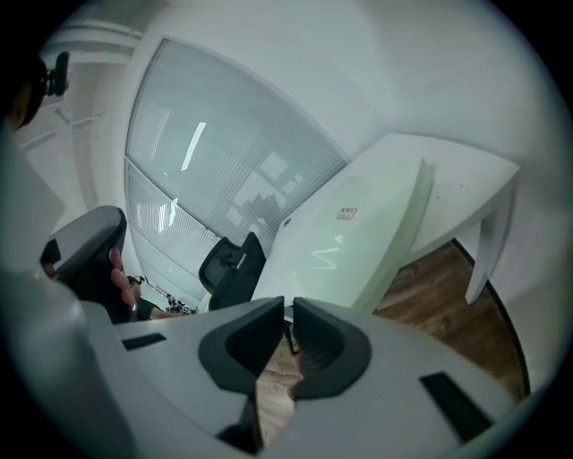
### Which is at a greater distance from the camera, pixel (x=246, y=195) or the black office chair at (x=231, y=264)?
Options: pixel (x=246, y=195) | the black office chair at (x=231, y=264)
pixel (x=246, y=195)

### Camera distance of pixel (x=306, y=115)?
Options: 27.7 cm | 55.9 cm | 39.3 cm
55.9 cm

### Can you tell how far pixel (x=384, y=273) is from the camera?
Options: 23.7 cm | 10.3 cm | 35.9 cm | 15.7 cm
15.7 cm

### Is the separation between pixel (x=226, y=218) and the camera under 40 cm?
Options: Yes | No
No

